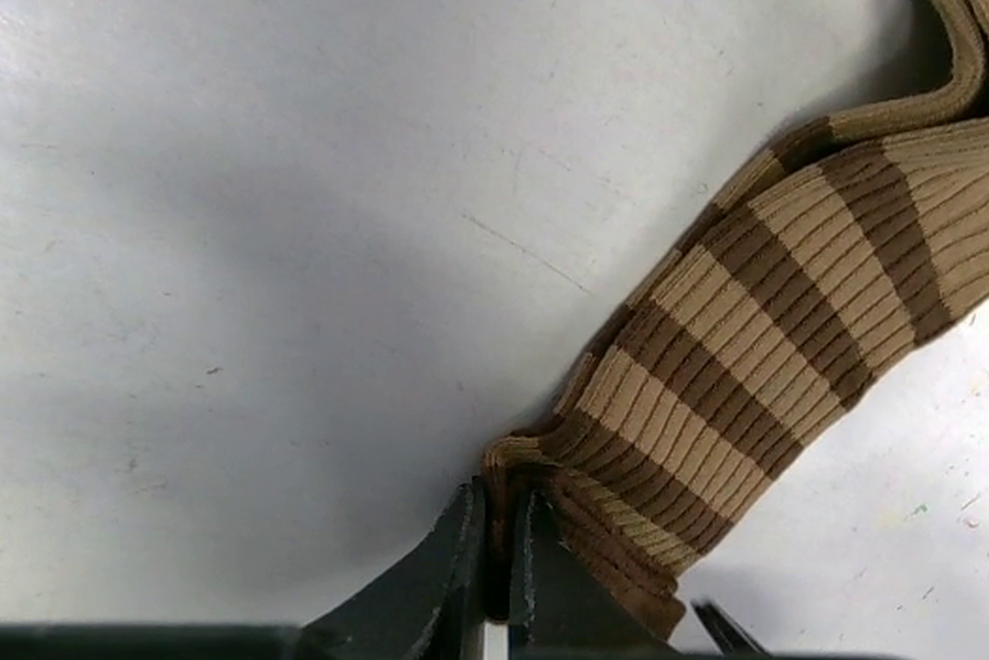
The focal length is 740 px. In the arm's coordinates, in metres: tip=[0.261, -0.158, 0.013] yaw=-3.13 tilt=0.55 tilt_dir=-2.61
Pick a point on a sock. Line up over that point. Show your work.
Sock: at (854, 241)
Spot straight below the gripper: (492, 482)
Gap right in the image ~ 0.077 m
Gap up in the image ~ 0.044 m
Image right, in the arm's axes = (cos(yaw), sin(yaw)) = (cos(-3.13), sin(-3.13)) = (-1.000, -0.012)
Image up, in the arm's axes = (-sin(yaw), cos(yaw)) = (0.012, -1.000)
Move = gap right * image right + gap up * image up = 0.077 * (-1.000, -0.012) + 0.044 * (0.012, -1.000) = (-0.076, -0.045) m
Target = tip + move = (0.261, -0.158) + (-0.076, -0.045) = (0.185, -0.203) m
Distance to move = sqrt((-0.076)**2 + (-0.045)**2) = 0.088 m
Lined up already (within 0.02 m)? 0.088 >= 0.02, so no
